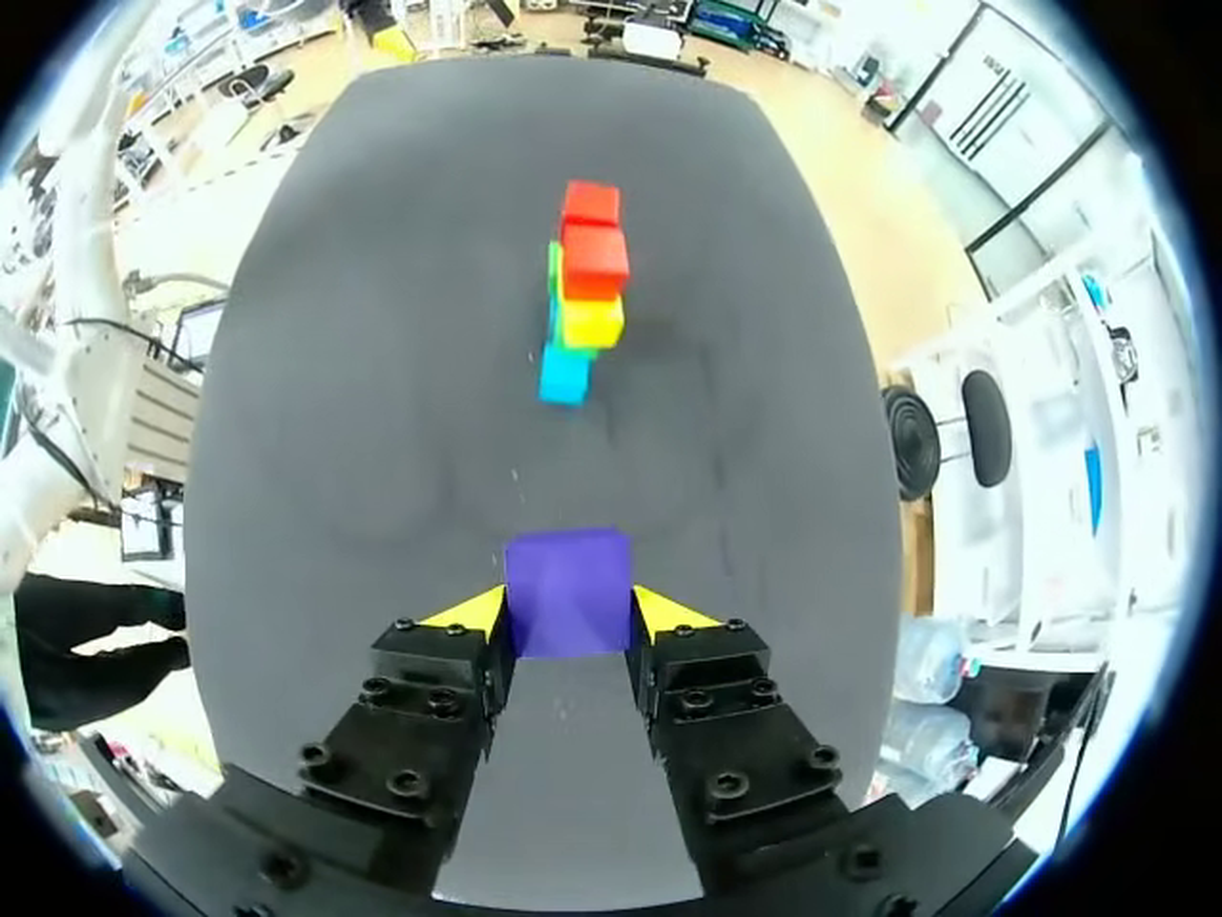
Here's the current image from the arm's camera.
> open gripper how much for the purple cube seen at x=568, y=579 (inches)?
1.3
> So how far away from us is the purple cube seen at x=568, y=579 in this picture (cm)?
10.4
